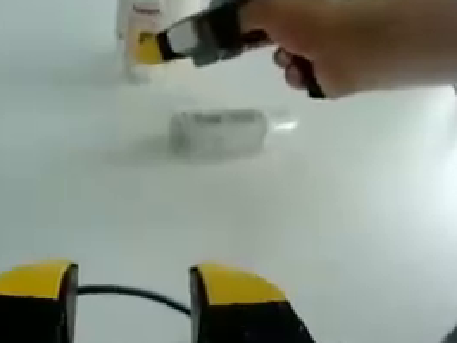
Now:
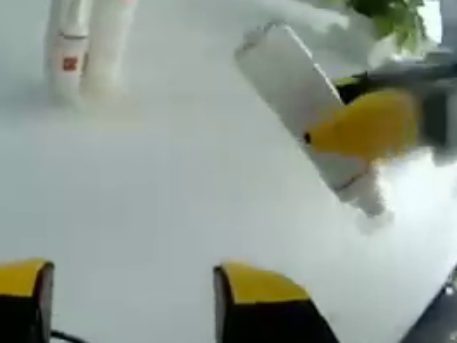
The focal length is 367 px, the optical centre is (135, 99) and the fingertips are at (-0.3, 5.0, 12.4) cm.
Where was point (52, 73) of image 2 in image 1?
[125, 49]
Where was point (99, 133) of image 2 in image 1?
[171, 108]
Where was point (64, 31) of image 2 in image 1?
[138, 6]
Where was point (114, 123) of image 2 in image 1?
[186, 97]
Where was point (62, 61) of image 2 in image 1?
[137, 35]
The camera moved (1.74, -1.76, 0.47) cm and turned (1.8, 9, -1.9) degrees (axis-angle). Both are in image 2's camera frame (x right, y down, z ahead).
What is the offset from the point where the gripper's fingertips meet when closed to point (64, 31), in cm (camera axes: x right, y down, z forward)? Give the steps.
In image 1: (138, 6)
Lens distortion: too large to triangulate
Depth by eye: about 34.3 cm
Right of the camera: about -6.8 cm
Down from the camera: about -6.5 cm
Offset = (right, down, depth) - fingertips = (-6.8, -6.5, 34.3) - (-0.3, 5.0, 12.4) = (-6.5, -11.5, 21.9) cm
Between the fingers? no
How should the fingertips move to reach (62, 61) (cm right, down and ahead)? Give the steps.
In image 1: (137, 35)
Lens distortion: small
Without the rotation = (137, 35) rotated by (-1.8, -9, 1.9) degrees = (81, 45)
Disparity in x = 81 - 62 = 19 px
Pixels from centre = 81 - 135 = -54 px
Depth = (focal length * move right - pixels from centre * move ahead) / disparity = (367 * 1.74 - (-54) * 0.47) / 19 = (638.58 - (-25.38)) / 19 = 663.96 / 19 = 34.9 cm
Right of the camera: about -7.1 cm
Down from the camera: about -3.8 cm
Offset = (right, down, depth) - fingertips = (-7.1, -3.8, 34.9) - (-0.3, 5.0, 12.4) = (-6.8, -8.8, 22.5) cm
Between the fingers? no
